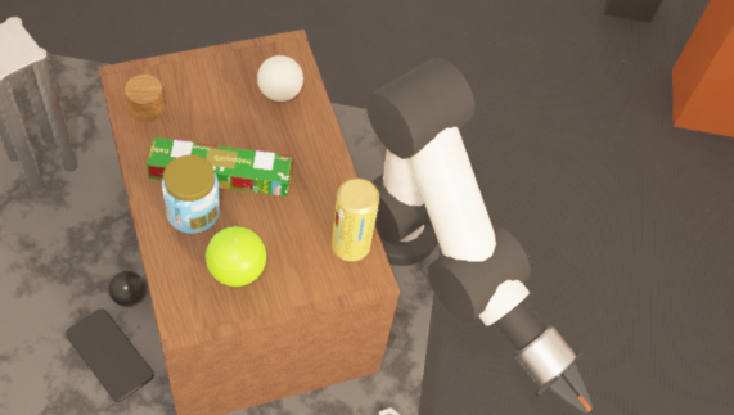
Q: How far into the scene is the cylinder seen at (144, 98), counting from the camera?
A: 1.42 meters
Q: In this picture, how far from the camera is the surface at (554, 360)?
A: 1.48 meters
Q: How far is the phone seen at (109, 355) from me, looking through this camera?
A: 1.56 meters
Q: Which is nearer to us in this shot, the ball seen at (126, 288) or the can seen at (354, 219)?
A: The can
